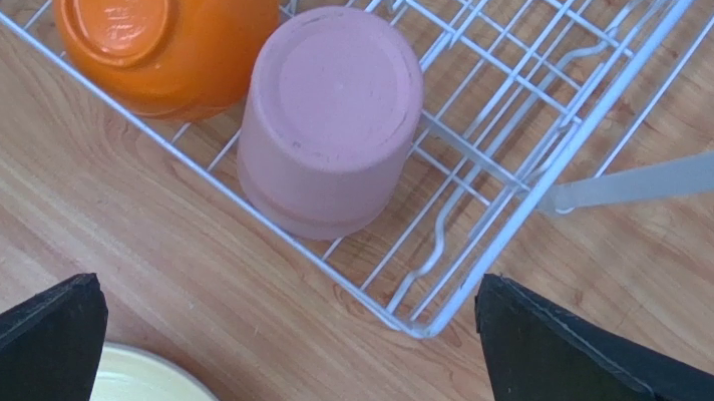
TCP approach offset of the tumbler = 0.086 m
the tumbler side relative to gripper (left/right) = right
